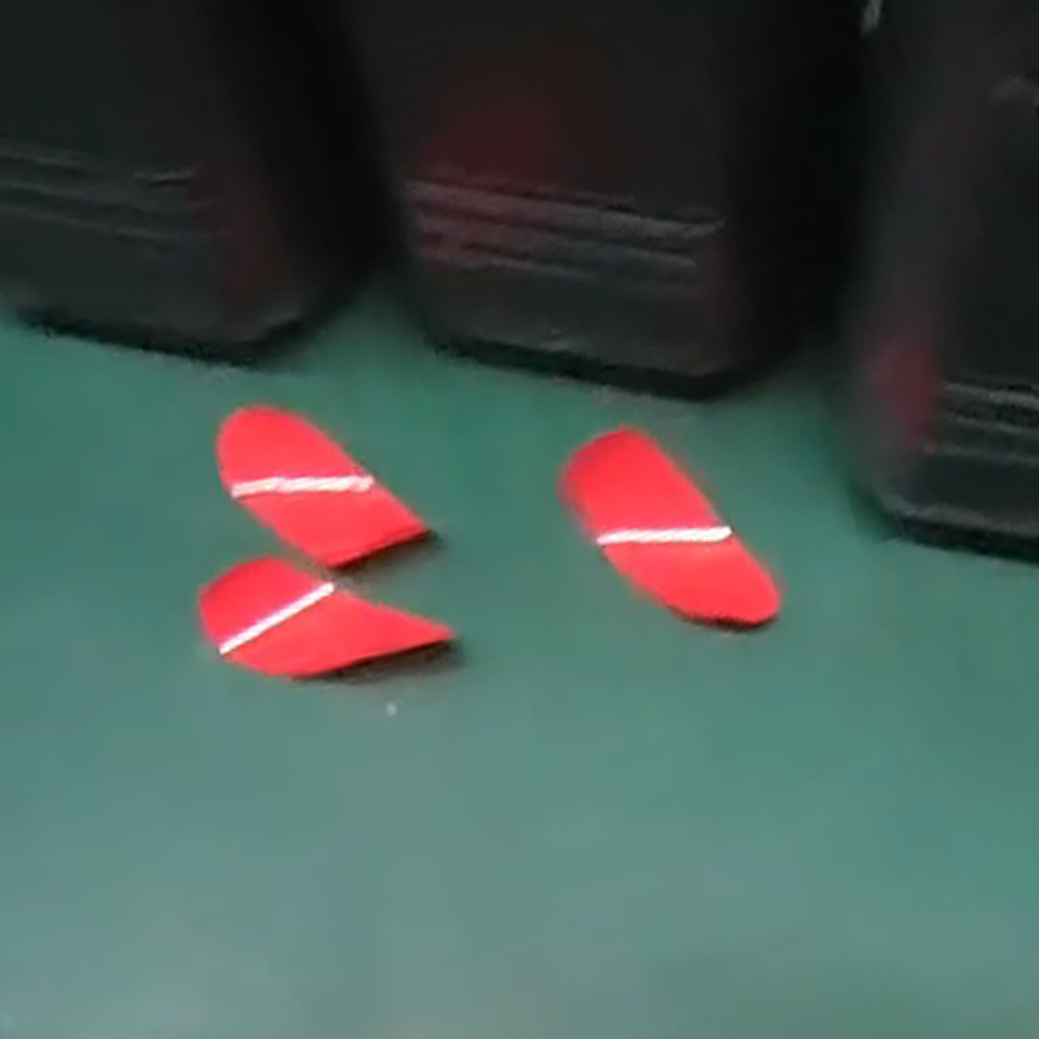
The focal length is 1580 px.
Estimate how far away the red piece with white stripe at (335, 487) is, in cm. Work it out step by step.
Endpoints: (225, 418), (383, 551)
Physical size ≈ 3.5 cm
Apparent size = √((383 − 225)² + (551 − 418)²) = 207 px
Depth = focal length × physical size / apparent size = 1580 × 3.5 / 207 = 26.7 cm
